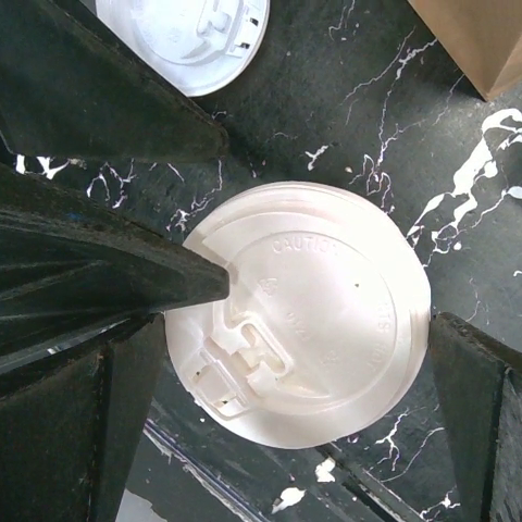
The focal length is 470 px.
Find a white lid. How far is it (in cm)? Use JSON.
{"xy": [296, 356], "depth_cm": 15.0}
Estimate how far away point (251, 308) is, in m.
0.148
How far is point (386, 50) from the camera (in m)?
0.239
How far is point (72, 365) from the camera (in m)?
0.096
